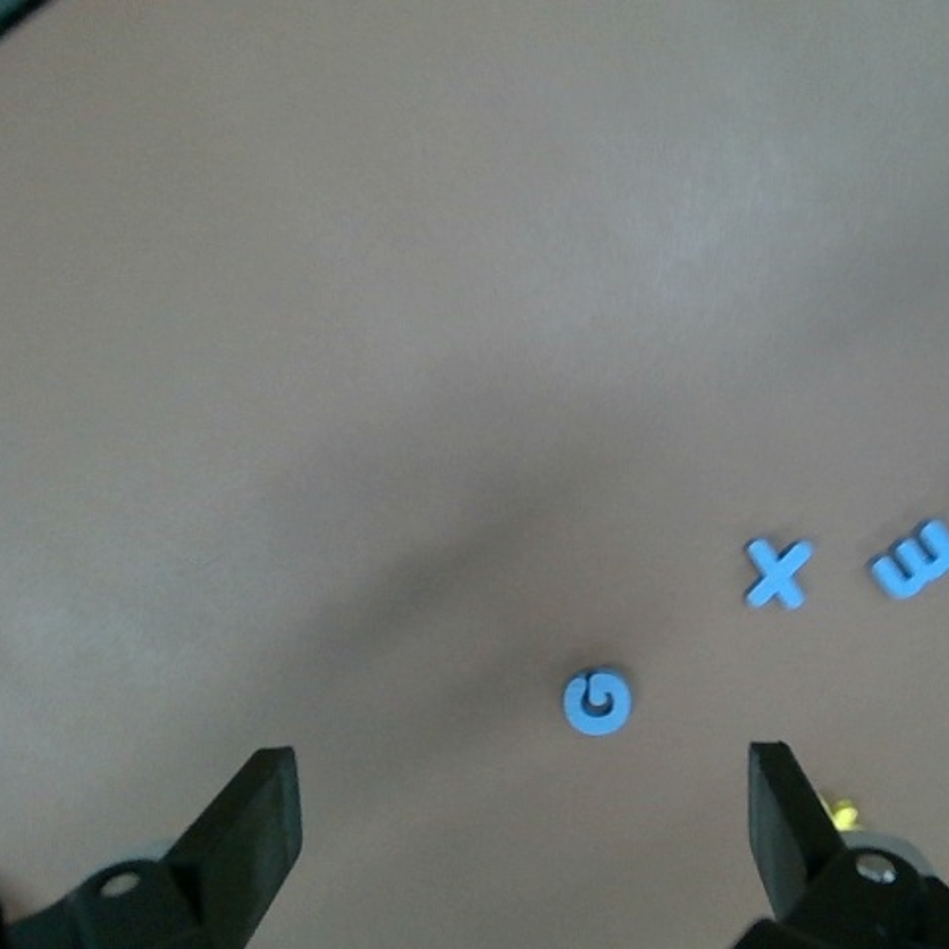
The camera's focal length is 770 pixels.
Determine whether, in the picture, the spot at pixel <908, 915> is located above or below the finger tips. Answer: below
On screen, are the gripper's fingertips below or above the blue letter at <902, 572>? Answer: below
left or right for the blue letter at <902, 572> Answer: right
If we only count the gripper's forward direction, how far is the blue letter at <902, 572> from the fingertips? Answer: 19.8 cm
